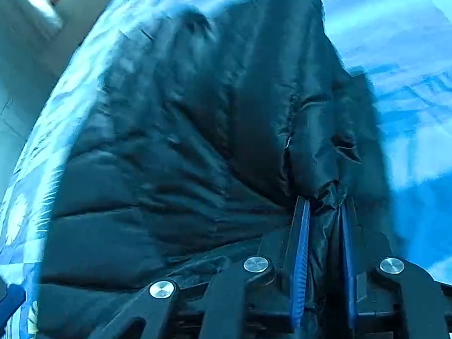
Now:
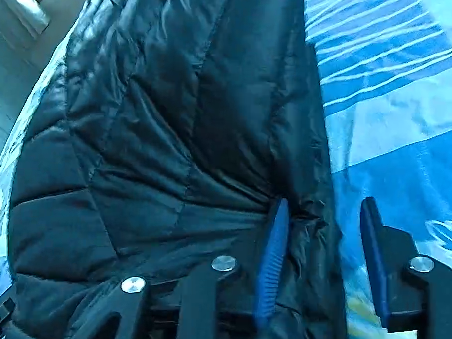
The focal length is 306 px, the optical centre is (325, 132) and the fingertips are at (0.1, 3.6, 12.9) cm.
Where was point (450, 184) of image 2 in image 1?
out of view
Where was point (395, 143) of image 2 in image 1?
out of view
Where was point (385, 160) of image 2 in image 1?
[446, 179]
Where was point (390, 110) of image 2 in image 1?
[448, 138]
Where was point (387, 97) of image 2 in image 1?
[444, 126]
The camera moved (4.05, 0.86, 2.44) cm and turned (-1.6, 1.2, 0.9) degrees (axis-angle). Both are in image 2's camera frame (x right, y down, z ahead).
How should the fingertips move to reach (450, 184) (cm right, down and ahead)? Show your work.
In image 1: out of view, so can't triangulate
Depth by eye: about 14.2 cm
Right of the camera: about 6.2 cm
Down from the camera: about 2.6 cm
From the fingertips = (right, down, depth) - fingertips = (6.2, 2.6, 14.2) - (0.1, 3.6, 12.9) = (6.1, -1.0, 1.3) cm
Between the fingers? no
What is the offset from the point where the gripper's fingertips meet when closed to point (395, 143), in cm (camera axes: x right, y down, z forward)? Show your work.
In image 1: out of view, so can't triangulate
Depth by eye: about 16.3 cm
Right of the camera = (x - centre x) * depth / focal length = (395 - 325) * 16.3 / 306 = 3.7 cm
Down from the camera = (y - centre y) * depth / focal length = (143 - 132) * 16.3 / 306 = 0.6 cm
From the fingertips = (right, down, depth) - fingertips = (3.7, 0.6, 16.3) - (0.1, 3.6, 12.9) = (3.6, -3.0, 3.4) cm
Between the fingers? no
